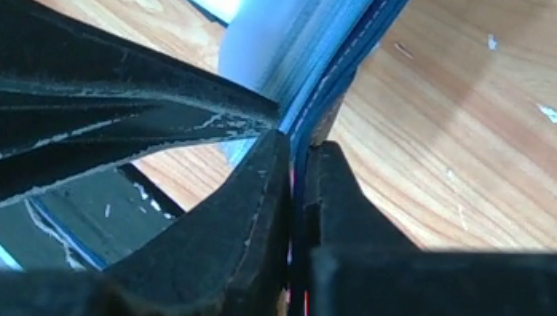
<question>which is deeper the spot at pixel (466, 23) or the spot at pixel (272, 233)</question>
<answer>The spot at pixel (466, 23)</answer>
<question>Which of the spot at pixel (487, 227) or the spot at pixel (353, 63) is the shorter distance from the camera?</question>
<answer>The spot at pixel (353, 63)</answer>
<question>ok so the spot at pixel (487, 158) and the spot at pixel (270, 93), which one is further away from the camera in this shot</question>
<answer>The spot at pixel (487, 158)</answer>
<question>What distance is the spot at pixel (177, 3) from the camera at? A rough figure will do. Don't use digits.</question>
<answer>Ten inches</answer>
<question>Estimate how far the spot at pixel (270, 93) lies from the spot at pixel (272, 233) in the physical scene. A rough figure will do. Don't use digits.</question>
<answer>Three inches</answer>
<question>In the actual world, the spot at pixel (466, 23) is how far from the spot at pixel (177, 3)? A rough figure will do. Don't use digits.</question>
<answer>Five inches</answer>
